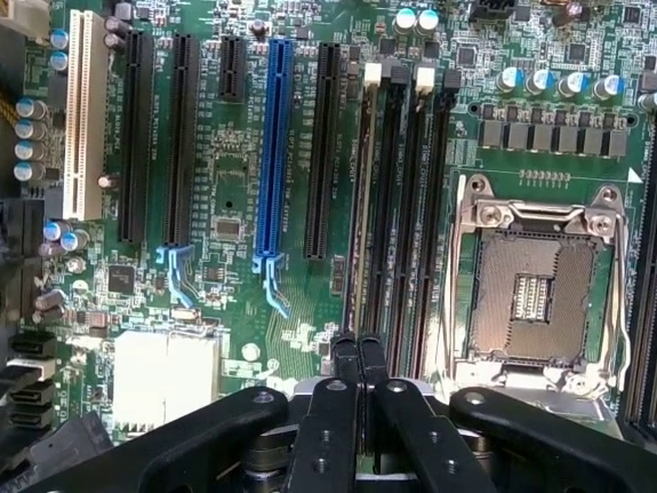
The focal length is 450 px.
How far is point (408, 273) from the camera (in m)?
0.195
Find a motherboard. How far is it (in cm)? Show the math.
Position in the image: (287, 149)
Edges: (23, 192), (646, 192)
Span in pixels = 646 − 23 = 623 px
Actual span ≈ 27.4 cm
Distance = focal length × actual span / span in pixels = 450 × 27.4 / 623 = 19.8 cm
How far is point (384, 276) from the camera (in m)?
0.196
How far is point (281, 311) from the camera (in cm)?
18.4
